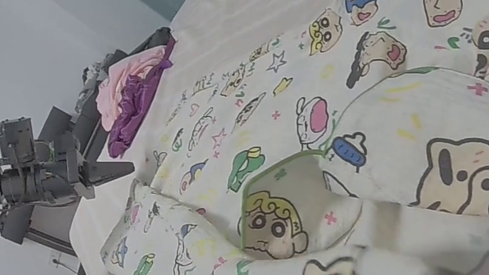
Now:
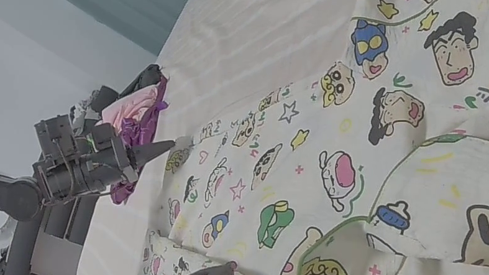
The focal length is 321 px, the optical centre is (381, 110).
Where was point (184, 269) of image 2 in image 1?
[156, 213]
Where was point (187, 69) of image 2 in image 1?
[195, 30]
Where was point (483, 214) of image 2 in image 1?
[445, 150]
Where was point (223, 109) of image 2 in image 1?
[219, 63]
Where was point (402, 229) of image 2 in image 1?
[358, 166]
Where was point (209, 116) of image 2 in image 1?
[205, 70]
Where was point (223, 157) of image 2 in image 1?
[210, 107]
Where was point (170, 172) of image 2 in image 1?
[163, 125]
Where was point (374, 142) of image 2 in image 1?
[351, 85]
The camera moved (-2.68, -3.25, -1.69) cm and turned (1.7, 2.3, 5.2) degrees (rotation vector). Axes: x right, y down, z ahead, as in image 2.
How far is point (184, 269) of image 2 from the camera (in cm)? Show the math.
Same point in image 1: (156, 213)
Lens distortion: too large to triangulate
Estimated depth: about 31.0 cm
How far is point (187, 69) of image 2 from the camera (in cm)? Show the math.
Same point in image 1: (195, 30)
Lens distortion: too large to triangulate
Estimated depth: about 73.8 cm
